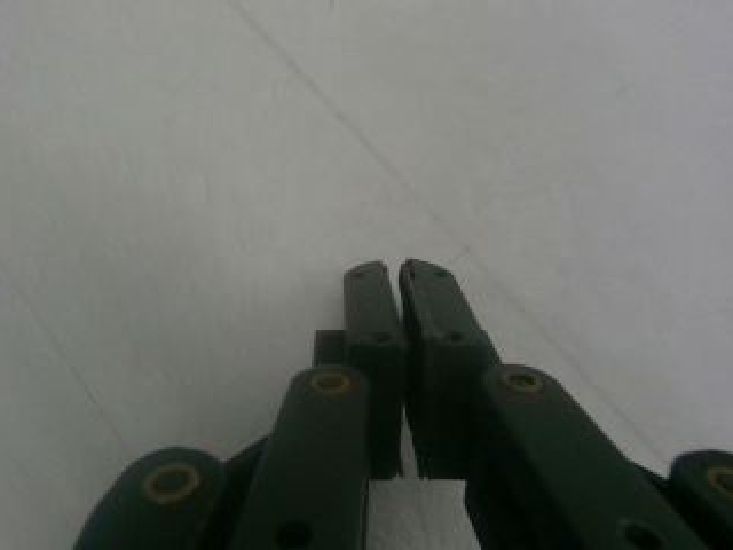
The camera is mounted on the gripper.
Operator: closest to cam between pixel (667, 443) and pixel (637, 46)?
Robot: pixel (667, 443)
Operator: dist pixel (500, 333) to pixel (637, 46)?
Robot: around 9 cm
Operator: Checking: how far is pixel (117, 161) from my camera right now?
Robot: around 13 cm
Operator: Tell me the distance from the camera to pixel (660, 338).
Robot: around 12 cm
Operator: How far from the camera would you say pixel (500, 333) is?
Robot: around 12 cm
Operator: Pixel (360, 386) and pixel (101, 30): which is further from the camera?
Robot: pixel (101, 30)
